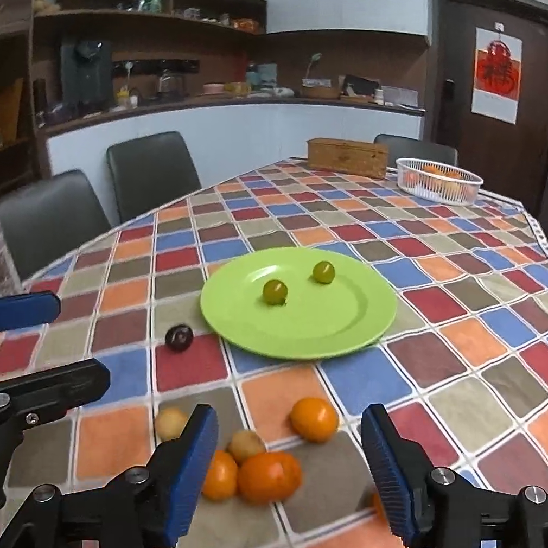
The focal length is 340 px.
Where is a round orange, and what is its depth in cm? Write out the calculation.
Pixel: (312, 418)
Edge pixels: (299, 434), (329, 403)
Size in the image = √((329 - 299)² + (434 - 403)²) = 43 px
Physical size ≈ 3.2 cm
Depth = focal length × physical size / size in the image = 340 × 3.2 / 43 = 25.3 cm
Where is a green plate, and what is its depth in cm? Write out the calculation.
Pixel: (339, 317)
Edge pixels: (200, 303), (396, 303)
Size in the image = 396 - 200 = 196 px
Physical size ≈ 21.6 cm
Depth = focal length × physical size / size in the image = 340 × 21.6 / 196 = 37.5 cm
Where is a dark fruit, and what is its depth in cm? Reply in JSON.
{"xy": [180, 335], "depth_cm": 31.4}
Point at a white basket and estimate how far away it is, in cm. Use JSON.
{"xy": [430, 180], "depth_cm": 77.4}
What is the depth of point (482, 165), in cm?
190.5
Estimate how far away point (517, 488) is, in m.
0.20
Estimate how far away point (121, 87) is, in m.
1.21
